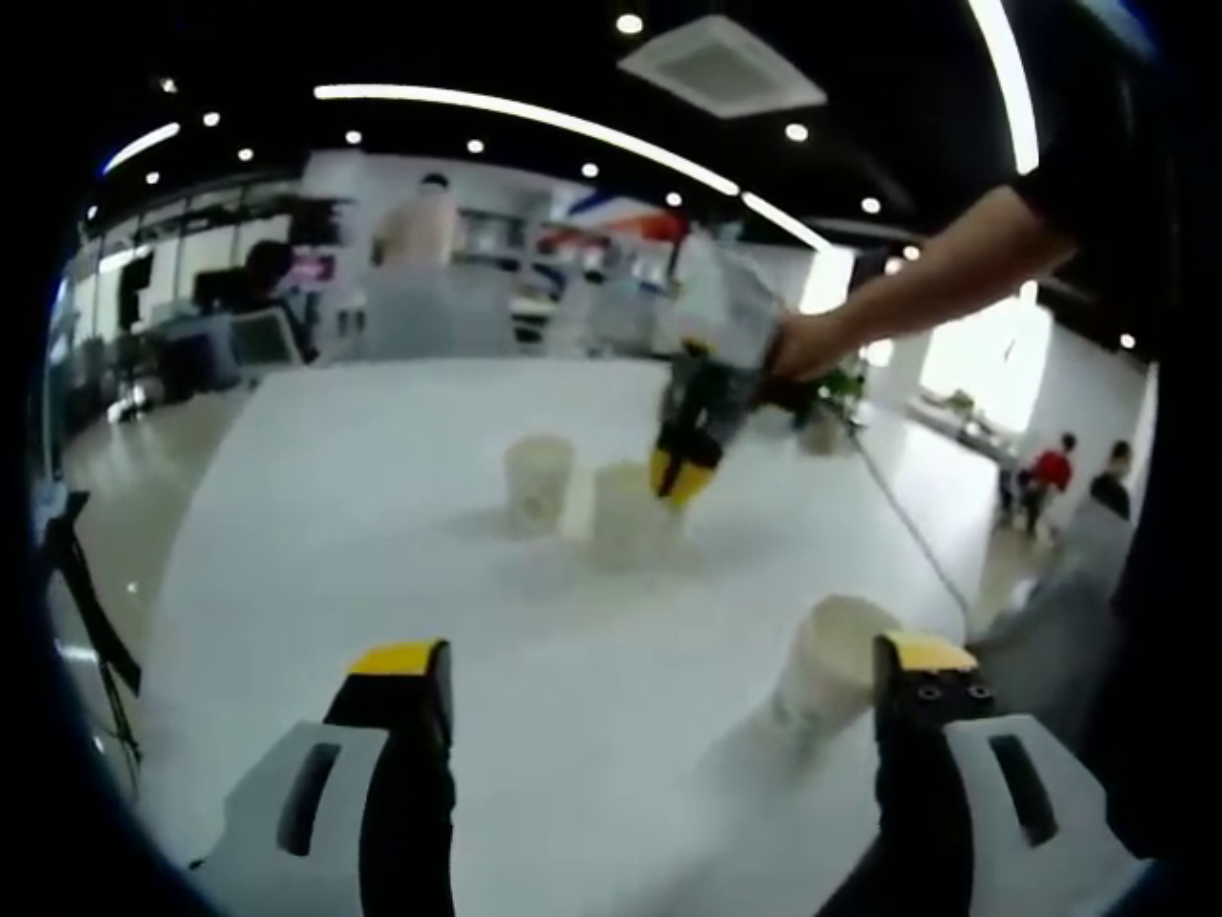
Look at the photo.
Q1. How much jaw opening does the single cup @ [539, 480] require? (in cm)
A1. 6.1 centimetres

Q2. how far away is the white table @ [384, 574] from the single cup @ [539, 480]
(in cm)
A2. 17.2 centimetres

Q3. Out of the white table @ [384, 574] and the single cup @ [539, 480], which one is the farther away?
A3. The single cup

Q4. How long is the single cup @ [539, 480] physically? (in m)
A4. 0.095 metres

